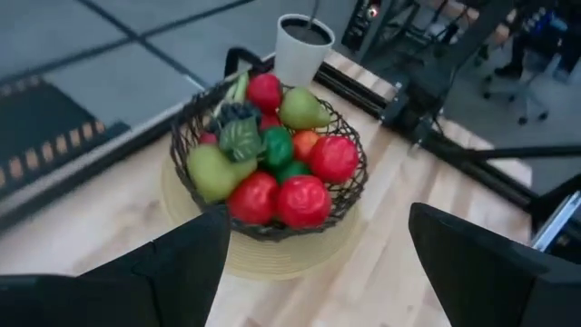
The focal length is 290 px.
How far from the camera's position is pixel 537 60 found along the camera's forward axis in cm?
274.4

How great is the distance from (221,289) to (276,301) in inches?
3.17

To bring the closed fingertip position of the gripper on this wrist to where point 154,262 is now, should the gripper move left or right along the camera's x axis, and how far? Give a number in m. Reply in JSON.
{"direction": "left", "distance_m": 0.040}

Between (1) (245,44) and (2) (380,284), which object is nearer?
(2) (380,284)

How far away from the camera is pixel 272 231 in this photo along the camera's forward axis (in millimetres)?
429

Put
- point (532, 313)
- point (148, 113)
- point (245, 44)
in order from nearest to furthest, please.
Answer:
point (532, 313) → point (148, 113) → point (245, 44)

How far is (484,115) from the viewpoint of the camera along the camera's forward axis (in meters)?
2.791

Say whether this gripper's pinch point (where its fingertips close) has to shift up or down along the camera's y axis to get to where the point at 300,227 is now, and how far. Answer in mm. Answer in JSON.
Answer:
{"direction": "down", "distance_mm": 68}

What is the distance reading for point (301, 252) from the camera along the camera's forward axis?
48.2 cm

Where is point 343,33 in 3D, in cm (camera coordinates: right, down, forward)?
(50.3, -133.9, 293.1)

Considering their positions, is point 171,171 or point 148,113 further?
point 148,113

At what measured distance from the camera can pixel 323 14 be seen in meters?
3.079

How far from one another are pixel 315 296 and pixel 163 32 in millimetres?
2498

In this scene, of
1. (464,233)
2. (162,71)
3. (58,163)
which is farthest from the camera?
(162,71)

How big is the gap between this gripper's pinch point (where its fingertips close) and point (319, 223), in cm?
32.2

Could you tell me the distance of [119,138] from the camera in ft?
1.679

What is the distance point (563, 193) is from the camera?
0.639 metres

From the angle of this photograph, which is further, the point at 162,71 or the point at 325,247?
the point at 162,71

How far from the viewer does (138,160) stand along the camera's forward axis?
1.660 ft

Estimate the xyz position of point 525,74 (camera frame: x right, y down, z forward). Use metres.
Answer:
(2.391, -0.949, 3.000)

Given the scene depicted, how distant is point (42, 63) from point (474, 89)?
12.121ft

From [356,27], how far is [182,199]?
2.709 m

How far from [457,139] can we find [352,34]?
2.240 m

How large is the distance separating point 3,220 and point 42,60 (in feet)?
6.464

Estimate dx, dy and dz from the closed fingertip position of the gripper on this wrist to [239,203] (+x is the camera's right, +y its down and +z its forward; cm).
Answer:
(-8.8, 3.3, 31.4)

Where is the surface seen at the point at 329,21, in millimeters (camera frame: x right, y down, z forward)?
(367, -1495, 3006)

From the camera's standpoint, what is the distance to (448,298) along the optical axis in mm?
84
